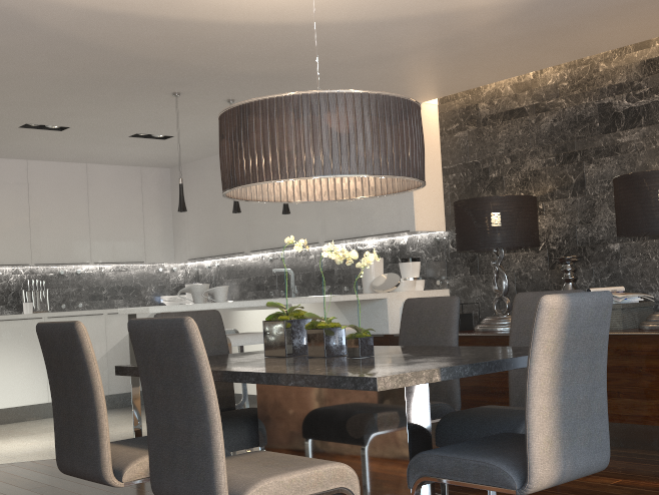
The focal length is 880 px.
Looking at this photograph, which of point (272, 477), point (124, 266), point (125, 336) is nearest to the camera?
point (272, 477)

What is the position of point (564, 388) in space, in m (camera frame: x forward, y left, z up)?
(2.55, -0.69, -0.41)

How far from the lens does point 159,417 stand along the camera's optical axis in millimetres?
2634

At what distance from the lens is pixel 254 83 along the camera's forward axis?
6152 mm

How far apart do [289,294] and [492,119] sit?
2.90m

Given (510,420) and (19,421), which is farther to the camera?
(19,421)

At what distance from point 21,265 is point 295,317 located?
570cm

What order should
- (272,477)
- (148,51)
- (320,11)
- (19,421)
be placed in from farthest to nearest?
(19,421) > (148,51) > (320,11) > (272,477)

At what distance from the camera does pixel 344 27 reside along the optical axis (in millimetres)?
4977

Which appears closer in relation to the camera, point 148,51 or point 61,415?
point 61,415

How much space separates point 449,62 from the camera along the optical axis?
5.85m

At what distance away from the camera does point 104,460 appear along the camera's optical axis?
2.96 metres

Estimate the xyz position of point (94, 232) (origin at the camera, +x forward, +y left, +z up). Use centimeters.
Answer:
(911, 240, 15)

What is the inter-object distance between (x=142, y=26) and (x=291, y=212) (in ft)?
11.4

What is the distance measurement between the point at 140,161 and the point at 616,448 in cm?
583

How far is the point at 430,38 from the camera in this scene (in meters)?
5.27

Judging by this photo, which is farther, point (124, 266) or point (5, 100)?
point (124, 266)

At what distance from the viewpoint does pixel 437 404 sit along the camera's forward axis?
13.1ft

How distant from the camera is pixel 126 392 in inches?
351

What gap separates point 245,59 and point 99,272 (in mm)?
4608

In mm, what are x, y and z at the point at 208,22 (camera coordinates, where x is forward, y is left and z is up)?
(4773, 645, 1207)

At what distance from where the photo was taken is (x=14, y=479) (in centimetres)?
540

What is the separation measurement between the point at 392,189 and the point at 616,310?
2408 mm
